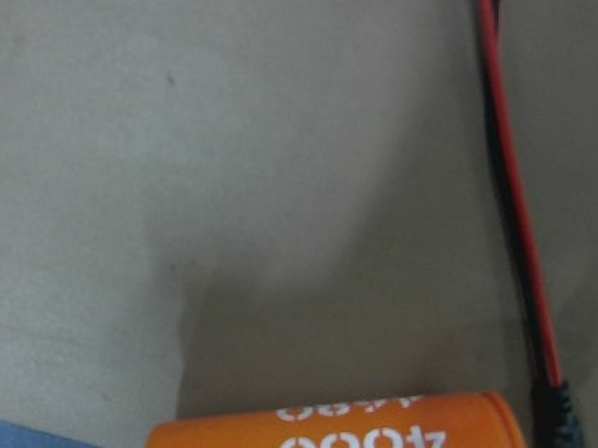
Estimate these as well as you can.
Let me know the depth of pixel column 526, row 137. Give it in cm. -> Maybe 14.8 cm.
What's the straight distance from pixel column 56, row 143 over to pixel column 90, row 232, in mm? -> roughly 21 mm
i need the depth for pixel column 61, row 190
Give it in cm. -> Approximately 14.9 cm.
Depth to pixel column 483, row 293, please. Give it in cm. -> Depth: 15.9 cm.
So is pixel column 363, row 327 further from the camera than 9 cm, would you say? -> Yes
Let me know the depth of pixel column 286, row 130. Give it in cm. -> 14.6 cm from the camera.
